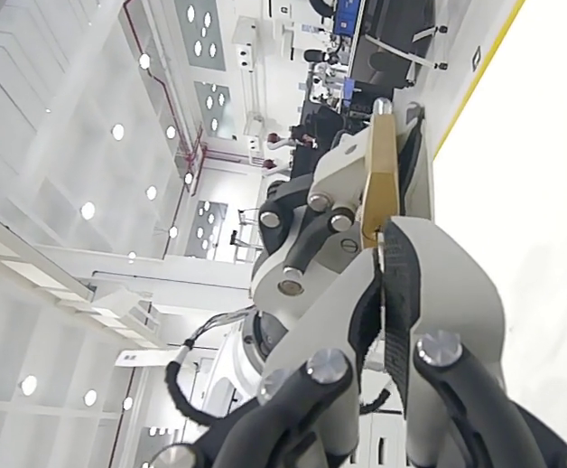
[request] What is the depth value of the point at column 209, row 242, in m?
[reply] 6.749 meters or so.
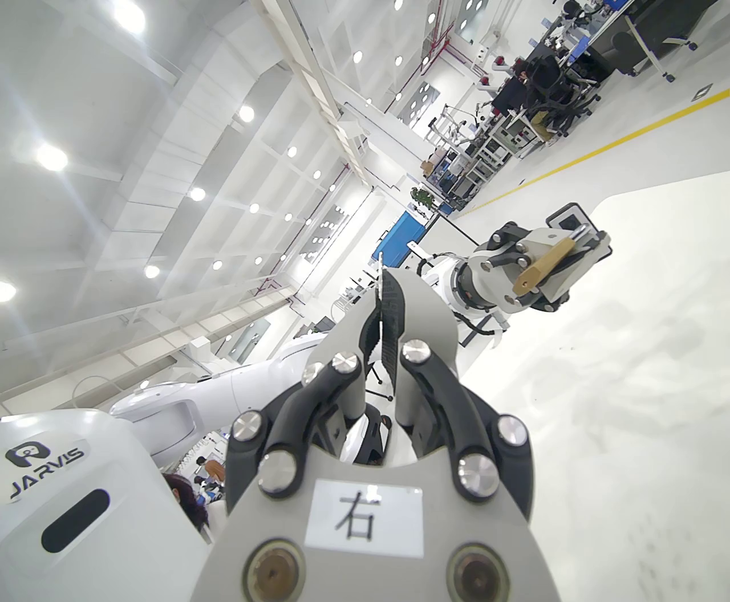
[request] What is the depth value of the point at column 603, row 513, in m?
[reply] 0.248 meters or so.
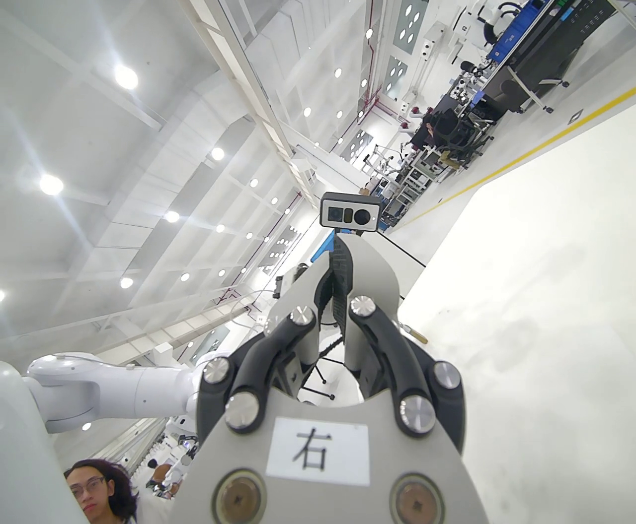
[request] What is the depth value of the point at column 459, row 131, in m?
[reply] 3.890 meters or so.
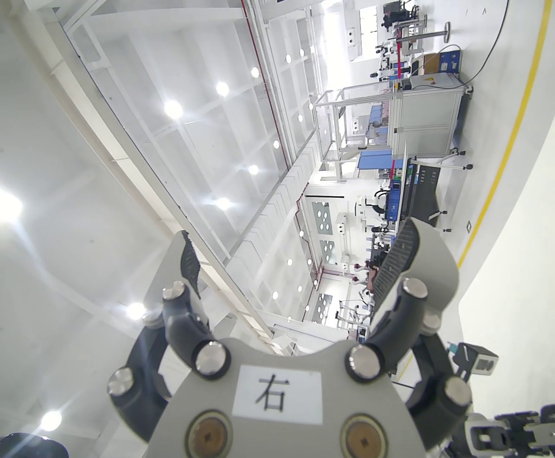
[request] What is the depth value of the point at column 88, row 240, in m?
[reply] 2.519 meters or so.
